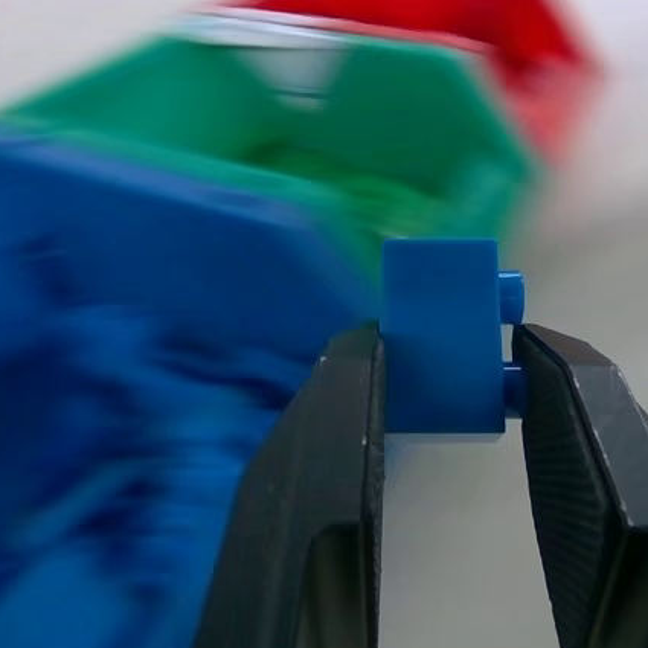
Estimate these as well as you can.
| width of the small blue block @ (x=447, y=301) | 1.8 centimetres |
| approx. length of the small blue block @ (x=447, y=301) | 3.0 centimetres |
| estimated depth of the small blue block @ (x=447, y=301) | 9.3 centimetres |
